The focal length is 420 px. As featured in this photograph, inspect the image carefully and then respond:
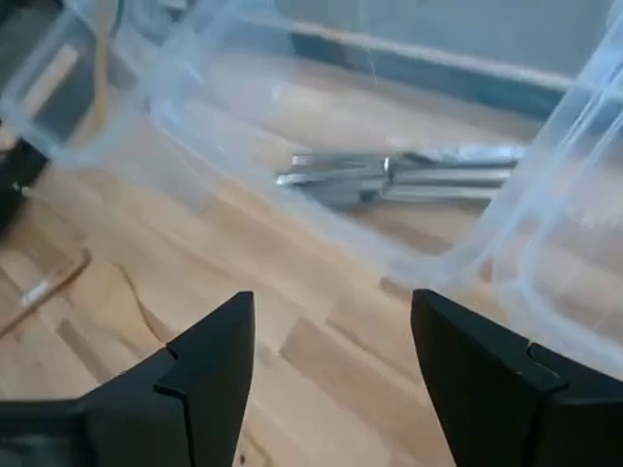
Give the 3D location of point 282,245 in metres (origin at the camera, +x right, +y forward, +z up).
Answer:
(-0.028, 0.396, -0.012)

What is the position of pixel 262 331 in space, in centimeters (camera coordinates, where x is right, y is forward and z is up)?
(-4.3, 36.9, -8.6)

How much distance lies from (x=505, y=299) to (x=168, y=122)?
0.791 ft

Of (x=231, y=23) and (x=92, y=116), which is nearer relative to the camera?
(x=231, y=23)

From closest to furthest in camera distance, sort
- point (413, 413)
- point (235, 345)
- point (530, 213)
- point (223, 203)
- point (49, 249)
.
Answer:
point (235, 345) → point (530, 213) → point (413, 413) → point (223, 203) → point (49, 249)

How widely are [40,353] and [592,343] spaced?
51.6 cm

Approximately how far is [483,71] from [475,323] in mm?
342

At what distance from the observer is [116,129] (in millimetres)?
319

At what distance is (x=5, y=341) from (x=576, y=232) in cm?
60.1

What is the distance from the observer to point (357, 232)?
207 millimetres

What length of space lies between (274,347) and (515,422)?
30.8cm

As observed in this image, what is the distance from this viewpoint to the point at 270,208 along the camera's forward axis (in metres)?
0.417

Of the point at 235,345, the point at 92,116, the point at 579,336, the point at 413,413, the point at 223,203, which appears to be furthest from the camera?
the point at 92,116

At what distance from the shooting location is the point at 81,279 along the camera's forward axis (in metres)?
0.480

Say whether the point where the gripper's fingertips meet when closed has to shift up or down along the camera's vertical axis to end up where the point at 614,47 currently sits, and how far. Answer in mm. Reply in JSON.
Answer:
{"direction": "up", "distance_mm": 102}

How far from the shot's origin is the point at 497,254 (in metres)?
0.179

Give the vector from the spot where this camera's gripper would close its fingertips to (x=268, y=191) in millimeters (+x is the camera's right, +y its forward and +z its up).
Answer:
(-32, 133, 43)

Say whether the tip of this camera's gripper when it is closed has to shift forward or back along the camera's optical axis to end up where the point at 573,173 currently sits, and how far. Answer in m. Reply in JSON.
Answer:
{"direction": "forward", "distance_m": 0.073}

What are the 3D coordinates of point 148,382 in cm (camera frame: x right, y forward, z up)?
(-2.4, 6.1, -2.2)

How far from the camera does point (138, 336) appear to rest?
1.370 ft

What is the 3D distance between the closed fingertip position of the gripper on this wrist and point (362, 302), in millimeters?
242

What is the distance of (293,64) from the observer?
484 mm

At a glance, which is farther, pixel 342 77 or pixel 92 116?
pixel 92 116

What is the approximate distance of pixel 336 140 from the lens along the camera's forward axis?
16.44 inches

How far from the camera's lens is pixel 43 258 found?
20.53 inches

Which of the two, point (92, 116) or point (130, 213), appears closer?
point (130, 213)
